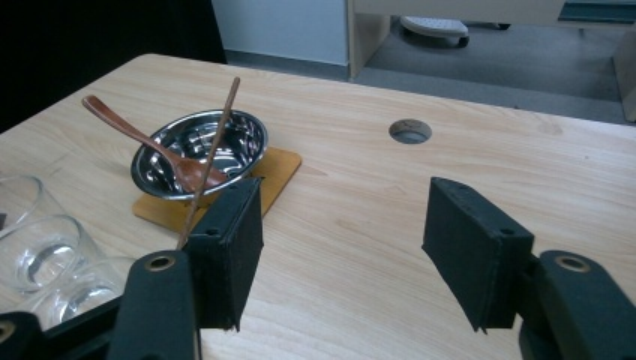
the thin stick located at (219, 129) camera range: 33.0 centimetres
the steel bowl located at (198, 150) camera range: 36.9 centimetres
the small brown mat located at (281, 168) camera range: 35.9 centimetres
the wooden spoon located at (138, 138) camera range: 33.3 centimetres
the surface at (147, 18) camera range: 134.4 centimetres
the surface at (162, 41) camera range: 143.5 centimetres
